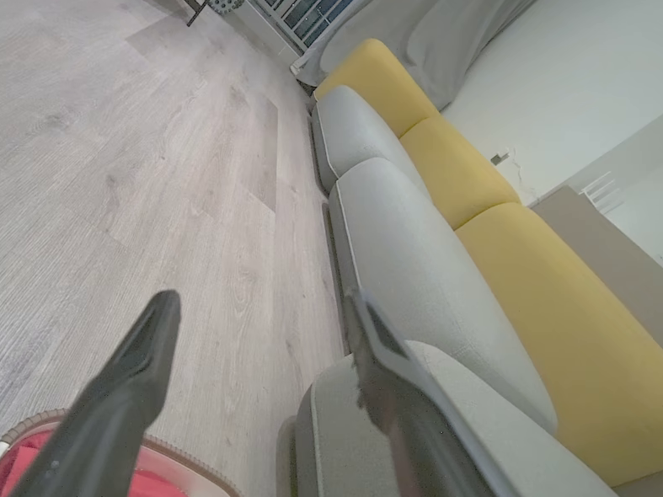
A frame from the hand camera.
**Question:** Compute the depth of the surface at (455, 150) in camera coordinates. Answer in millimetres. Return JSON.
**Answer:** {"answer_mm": 2464}

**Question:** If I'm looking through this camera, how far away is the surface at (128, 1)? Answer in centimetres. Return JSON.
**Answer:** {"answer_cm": 155.8}

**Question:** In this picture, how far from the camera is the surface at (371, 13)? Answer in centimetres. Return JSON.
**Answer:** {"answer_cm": 327.4}

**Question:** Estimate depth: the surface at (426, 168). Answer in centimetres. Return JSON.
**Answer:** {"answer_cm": 253.3}

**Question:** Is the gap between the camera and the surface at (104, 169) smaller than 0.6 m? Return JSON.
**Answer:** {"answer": false}

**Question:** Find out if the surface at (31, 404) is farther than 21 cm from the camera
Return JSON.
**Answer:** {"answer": true}

